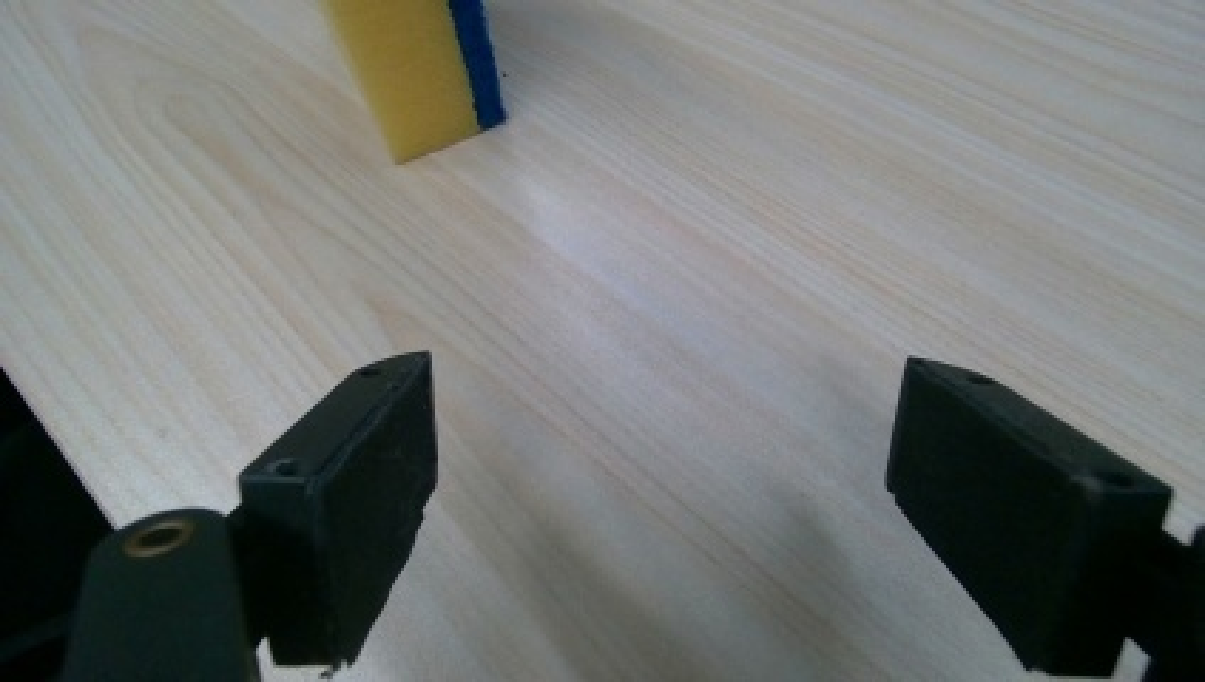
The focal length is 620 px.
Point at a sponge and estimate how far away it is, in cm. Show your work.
Pixel: (419, 72)
Edge pixels: (363, 82), (487, 33)
Size in the image = √((487 - 363)² + (82 - 33)²) = 133 px
Real size ≈ 3.2 cm
Distance = focal length · real size / size in the image = 620 · 3.2 / 133 = 14.9 cm
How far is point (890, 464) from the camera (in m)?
0.107
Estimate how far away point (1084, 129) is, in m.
0.161
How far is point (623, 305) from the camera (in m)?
0.142
